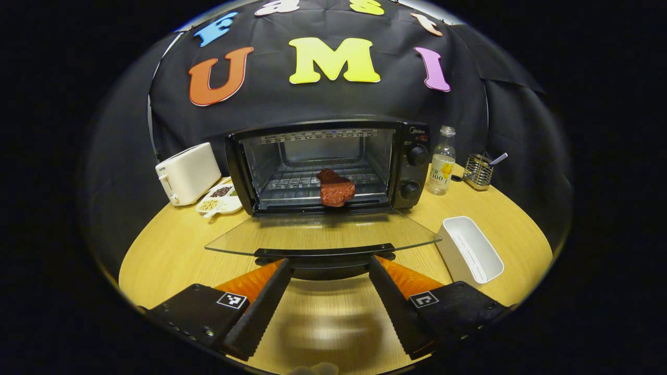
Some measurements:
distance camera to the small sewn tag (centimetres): Not in frame
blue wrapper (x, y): Can't see any blue wrapper
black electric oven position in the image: 411,156
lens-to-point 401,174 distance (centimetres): 24
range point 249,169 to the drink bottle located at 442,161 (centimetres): 39
